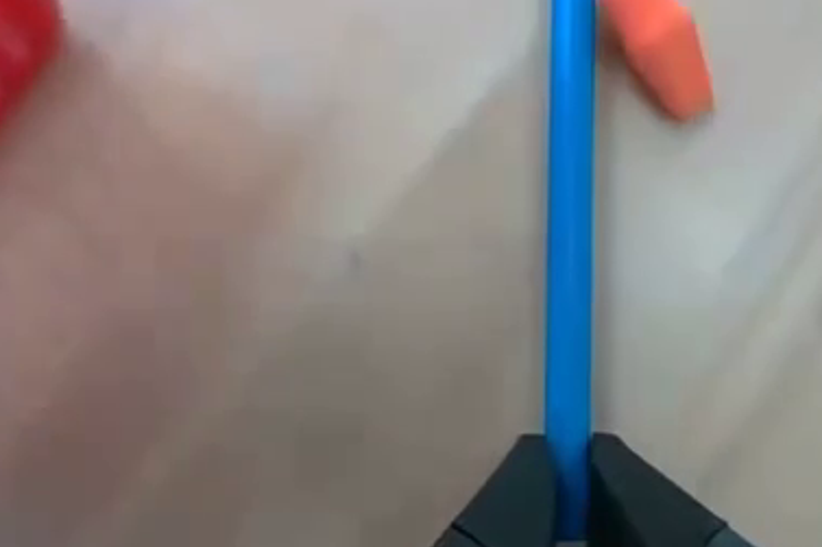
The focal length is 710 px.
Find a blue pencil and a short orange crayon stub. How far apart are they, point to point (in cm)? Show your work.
Blue pencil: at (570, 216), depth ≈ 10.1 cm
Short orange crayon stub: at (657, 38), depth ≈ 10.2 cm
Gap in the image plane ≈ 2.9 cm
Depth gap = 10.2 - 10.1 = 0.1 cm
Total distance = √(gap in the image plane² + depth gap²) = √(2.9² + 0.1²) = 2.9 cm
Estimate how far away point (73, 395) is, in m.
0.100
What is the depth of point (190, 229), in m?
0.102
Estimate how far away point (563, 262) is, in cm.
10.1
